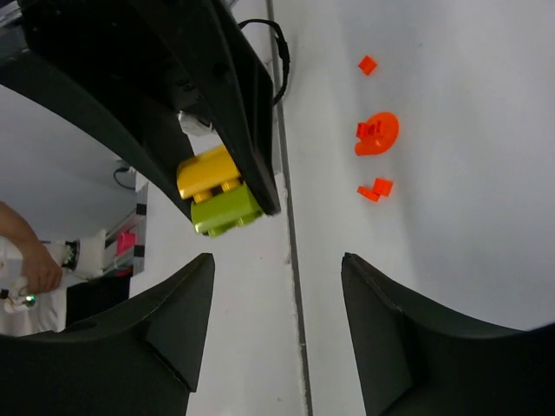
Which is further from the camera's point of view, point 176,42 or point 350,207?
point 350,207

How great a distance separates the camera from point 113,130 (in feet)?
0.481

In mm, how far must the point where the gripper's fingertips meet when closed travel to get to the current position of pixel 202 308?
38

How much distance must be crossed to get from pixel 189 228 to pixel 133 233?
0.314 meters

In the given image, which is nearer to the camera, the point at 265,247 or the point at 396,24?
the point at 396,24

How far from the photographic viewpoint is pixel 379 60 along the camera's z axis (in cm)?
38.2

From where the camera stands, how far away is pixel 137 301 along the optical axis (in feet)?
0.307

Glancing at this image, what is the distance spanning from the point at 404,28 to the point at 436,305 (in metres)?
0.363

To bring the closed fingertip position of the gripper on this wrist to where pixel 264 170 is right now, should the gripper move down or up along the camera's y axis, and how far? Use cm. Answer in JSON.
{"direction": "up", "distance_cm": 4.3}

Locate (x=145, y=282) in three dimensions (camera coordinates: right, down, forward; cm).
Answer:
(-32.4, 16.6, 79.6)

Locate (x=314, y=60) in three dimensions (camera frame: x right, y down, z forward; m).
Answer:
(0.042, -0.210, 0.469)

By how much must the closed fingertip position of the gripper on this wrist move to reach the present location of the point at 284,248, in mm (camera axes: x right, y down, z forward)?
(4, 25, 296)

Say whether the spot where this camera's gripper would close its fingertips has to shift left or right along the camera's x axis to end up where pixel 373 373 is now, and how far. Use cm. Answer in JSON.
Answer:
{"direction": "right", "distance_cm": 3.0}

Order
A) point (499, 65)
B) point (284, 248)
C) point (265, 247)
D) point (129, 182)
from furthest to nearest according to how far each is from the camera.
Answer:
point (129, 182) → point (265, 247) → point (284, 248) → point (499, 65)

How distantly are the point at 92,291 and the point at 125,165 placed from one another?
0.540 meters

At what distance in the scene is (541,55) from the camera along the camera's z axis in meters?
0.260

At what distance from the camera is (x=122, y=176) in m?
1.368

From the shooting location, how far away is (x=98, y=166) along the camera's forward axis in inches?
52.00

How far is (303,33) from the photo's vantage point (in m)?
0.496

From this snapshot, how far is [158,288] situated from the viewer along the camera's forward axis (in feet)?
0.344

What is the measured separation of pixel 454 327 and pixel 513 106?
0.888 feet

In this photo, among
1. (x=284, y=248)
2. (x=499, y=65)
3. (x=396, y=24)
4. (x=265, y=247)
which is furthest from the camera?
(x=265, y=247)

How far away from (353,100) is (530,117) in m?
0.187

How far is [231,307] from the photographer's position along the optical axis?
51.3cm

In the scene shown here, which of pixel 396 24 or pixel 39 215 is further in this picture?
pixel 39 215

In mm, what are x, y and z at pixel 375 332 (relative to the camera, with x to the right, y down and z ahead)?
(27, 35, 98)

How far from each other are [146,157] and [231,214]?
4.7 centimetres
